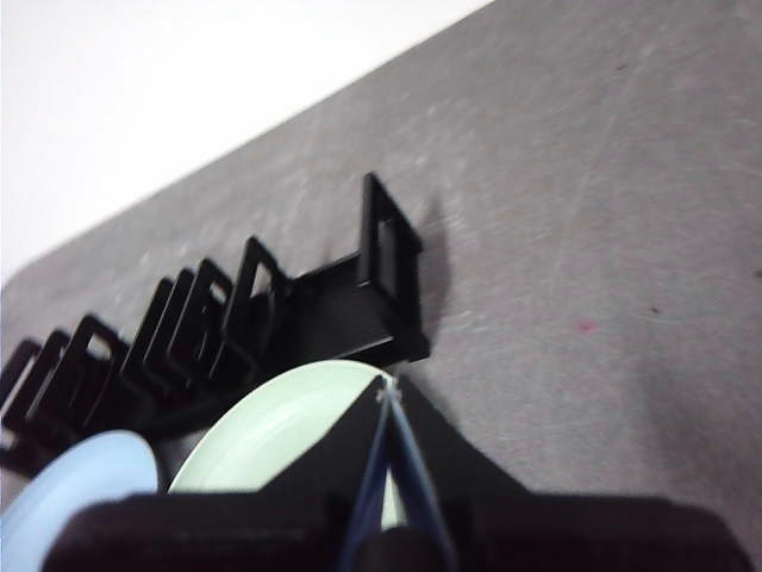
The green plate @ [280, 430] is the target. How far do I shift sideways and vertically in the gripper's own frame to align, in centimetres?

7.7cm to the left, 16.0cm down.

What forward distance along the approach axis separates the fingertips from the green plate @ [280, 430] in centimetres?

20.0cm.

